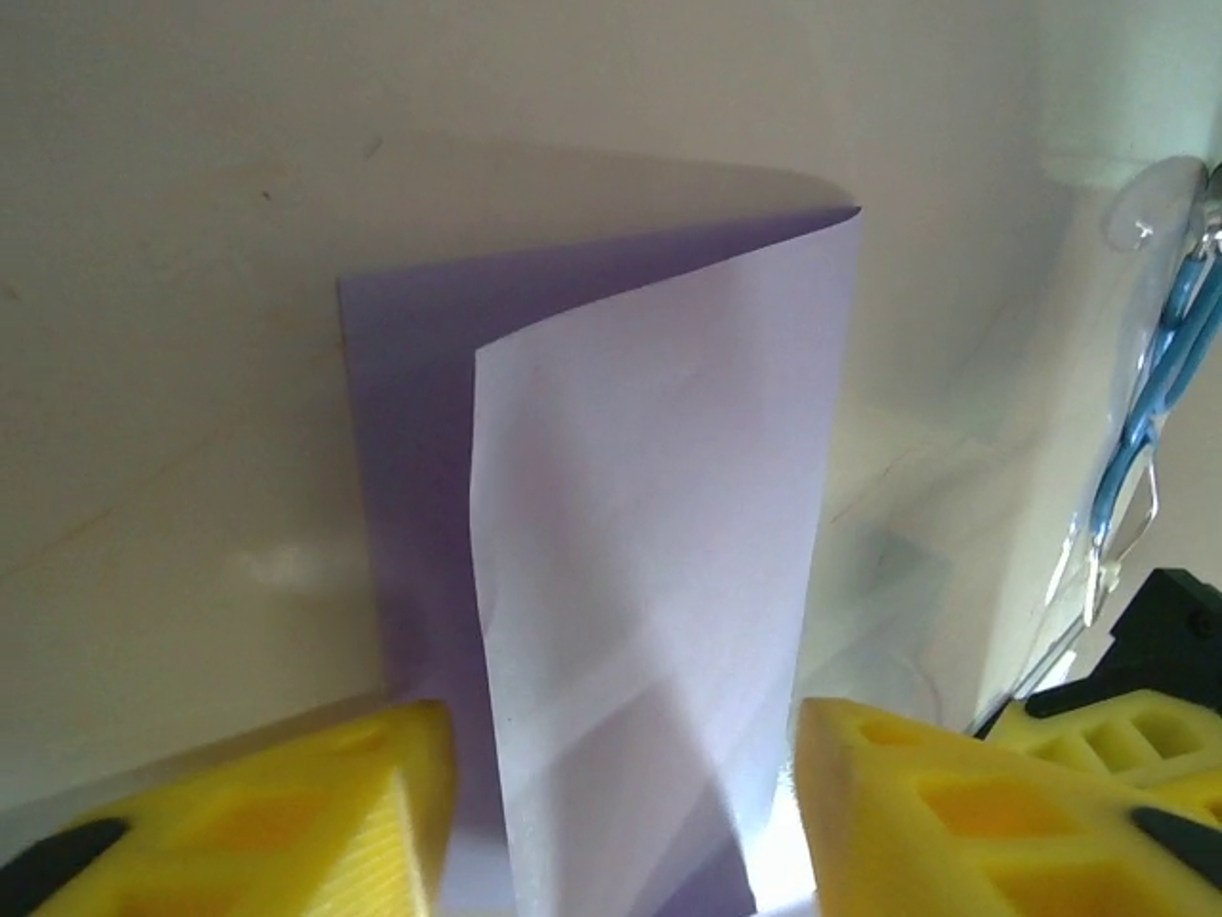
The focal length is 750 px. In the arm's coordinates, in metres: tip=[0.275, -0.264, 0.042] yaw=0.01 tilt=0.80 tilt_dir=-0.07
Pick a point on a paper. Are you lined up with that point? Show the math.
Paper: pixel (634, 501)
Going straight down, the gripper lands at: (515, 652)
Error right in the picture ≈ 0.025 m
Error up in the picture ≈ 0.014 m
Picture right, in the arm's axes = (cos(yaw), sin(yaw)) = (cos(0.01), sin(0.01)) = (1.000, 0.010)
Picture up, in the arm's axes = (-sin(yaw), cos(yaw)) = (-0.010, 1.000)
Move = error right · picture right + error up · picture up = 0.025 · (1.000, 0.010) + 0.014 · (-0.010, 1.000) = (0.025, 0.014) m
Target = tip + move = (0.275, -0.264) + (0.025, 0.014) = (0.300, -0.250) m
Distance to move = √(0.025² + 0.014²) = 0.029 m
Lined up (within 0.02 m)? 0.029 ≥ 0.02, so no
